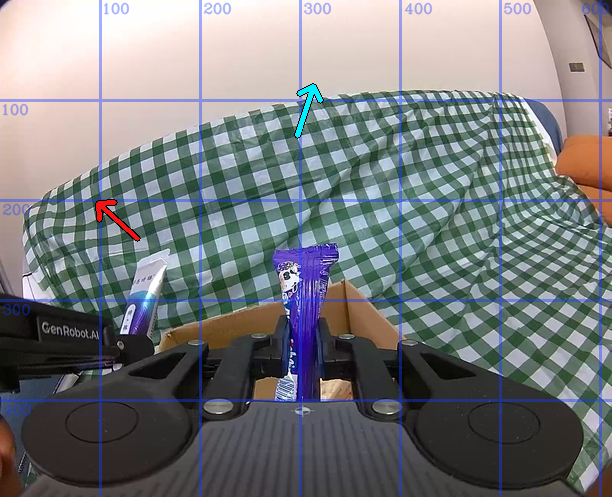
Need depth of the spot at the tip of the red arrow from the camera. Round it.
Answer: Seen from the camera, the spot at the tip of the red arrow lies at a depth of 55 cm.
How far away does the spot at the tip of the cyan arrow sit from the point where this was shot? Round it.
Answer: Relative to the camera, the spot at the tip of the cyan arrow sits at a depth of 67 cm.
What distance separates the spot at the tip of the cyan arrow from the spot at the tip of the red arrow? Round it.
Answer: Going straight from the spot at the tip of the cyan arrow to the spot at the tip of the red arrow covers 62 cm.
